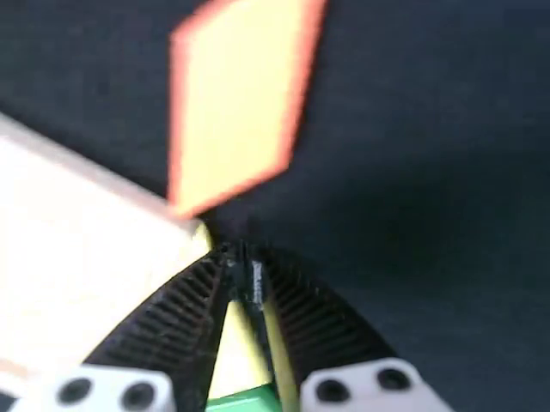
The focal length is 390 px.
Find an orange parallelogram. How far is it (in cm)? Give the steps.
Position in the image: (236, 103)
Endpoints: (169, 108), (301, 110)
Size in the image = sqrt((301 - 169)^2 + (110 - 108)^2) = 132 px
Actual size: about 3.5 cm
Depth = focal length * actual size / size in the image = 390 * 3.5 / 132 = 10.3 cm
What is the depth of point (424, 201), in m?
0.113
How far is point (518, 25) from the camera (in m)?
0.089
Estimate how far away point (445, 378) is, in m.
0.153
